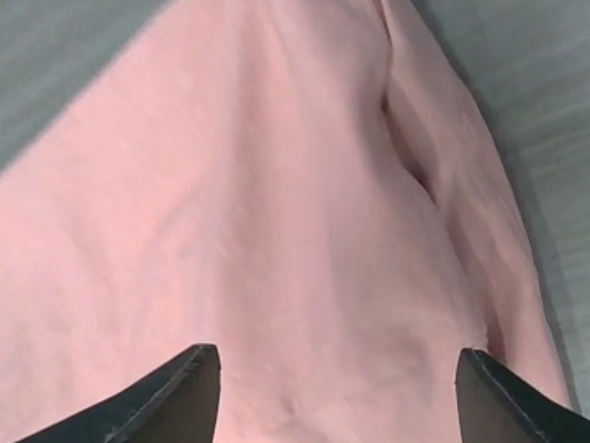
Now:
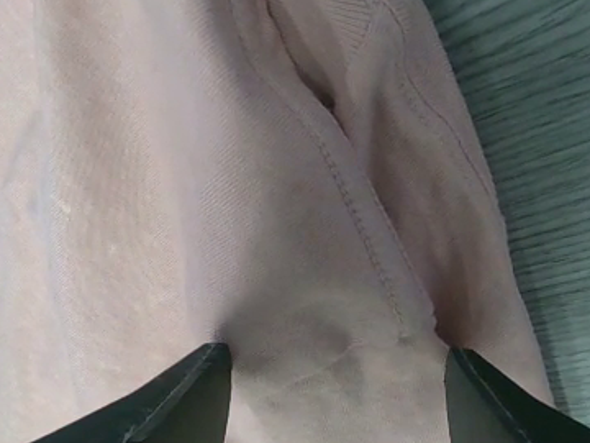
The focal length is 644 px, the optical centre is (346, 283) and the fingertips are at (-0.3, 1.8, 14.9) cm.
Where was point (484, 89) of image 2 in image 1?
[524, 180]
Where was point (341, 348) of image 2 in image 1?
[419, 355]
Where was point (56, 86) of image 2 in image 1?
[230, 165]
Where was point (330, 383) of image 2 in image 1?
[408, 382]
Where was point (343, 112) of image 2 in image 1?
[432, 188]
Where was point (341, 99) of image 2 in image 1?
[432, 180]
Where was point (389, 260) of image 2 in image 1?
[458, 294]
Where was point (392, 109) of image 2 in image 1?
[465, 189]
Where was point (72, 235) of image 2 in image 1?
[224, 271]
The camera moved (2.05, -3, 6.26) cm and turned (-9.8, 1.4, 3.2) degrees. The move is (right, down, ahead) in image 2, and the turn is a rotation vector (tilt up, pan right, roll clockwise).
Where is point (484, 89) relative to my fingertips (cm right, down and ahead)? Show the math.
Match in image 1: (524, 180)
Lens distortion: small
Corrected for the turn = (524, 180) rotated by (9.8, -1.4, -3.2) degrees = (505, 54)
Shift in y = 54 - 89 = -35 px
Pixels from centre = 54 - 283 = -229 px
Depth = (focal length · move down - pixels from centre · move ahead) / shift = (644 · (-3) - (-229) · 6.26) / (-35) = (-1932 - (-1433.54)) / (-35) = -498.46 / (-35) = 14.2 cm
Right of the camera = (x - centre x) · depth / focal length = (484 - 346) · 14.2 / 644 = 3.0 cm
Down from the camera = (y - centre y) · depth / focal length = (89 - 283) · 14.2 / 644 = -4.3 cm
From the fingertips = (right, down, depth) - fingertips = (3.0, -4.3, 14.2) - (-0.3, 1.8, 14.9) = (3.3, -6.1, -0.7) cm
If I closed now, would that point be between the fingertips? no
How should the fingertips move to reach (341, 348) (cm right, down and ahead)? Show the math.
Match in image 1: (419, 355)
Lens distortion: small
Corrected for the turn = (419, 355) rotated by (9.8, -1.4, -3.2) degrees = (404, 241)
Shift in y = 241 - 348 = -107 px
Pixels from centre = 241 - 283 = -42 px
Depth = (focal length · move down - pixels from centre · move ahead) / shift = (644 · (-3) - (-42) · 6.26) / (-107) = (-1932 - (-262.92)) / (-107) = -1669.08 / (-107) = 15.6 cm
Right of the camera = (x - centre x) · depth / focal length = (341 - 346) · 15.6 / 644 = -0.1 cm
Down from the camera = (y - centre y) · depth / focal length = (348 - 283) · 15.6 / 644 = 1.6 cm
From the fingertips = (right, down, depth) - fingertips = (-0.1, 1.6, 15.6) - (-0.3, 1.8, 14.9) = (0.2, -0.2, 0.7) cm
If I closed now, would that point be between the fingertips? maybe
